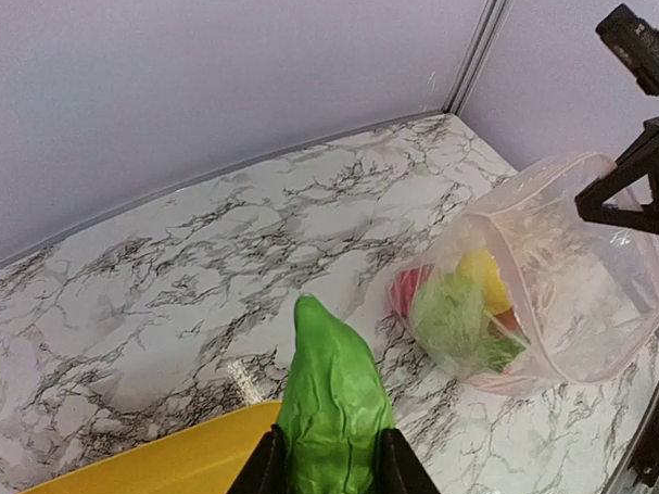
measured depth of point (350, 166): 59 cm.
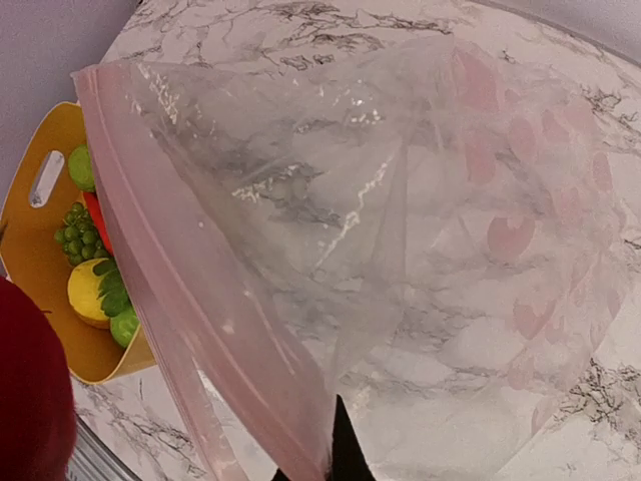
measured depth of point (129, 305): 28 cm.
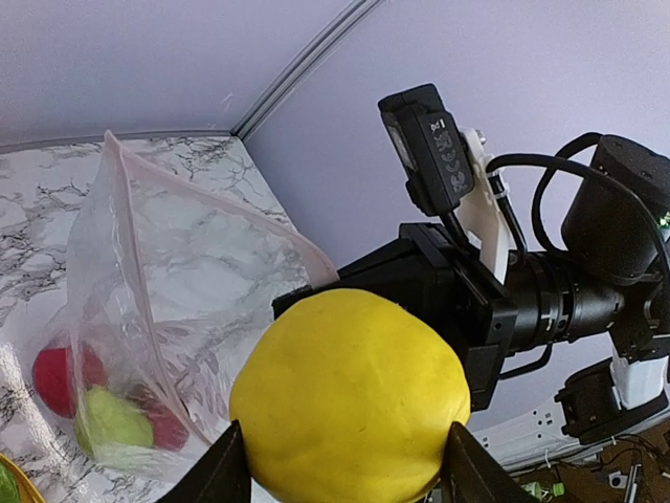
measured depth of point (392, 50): 59 cm.
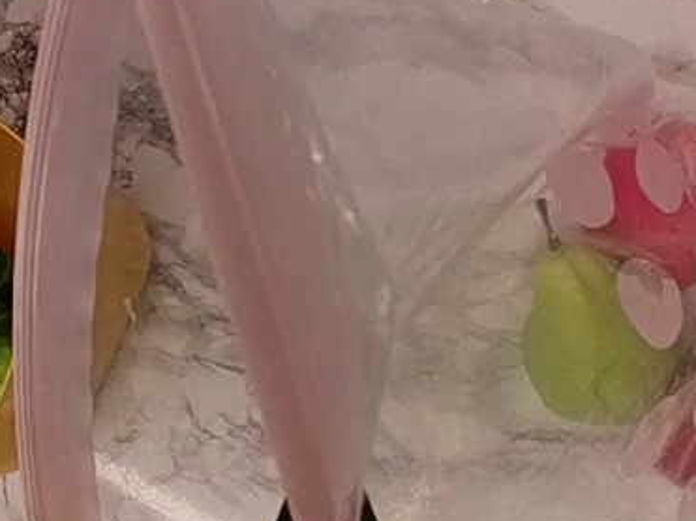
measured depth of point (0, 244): 40 cm.
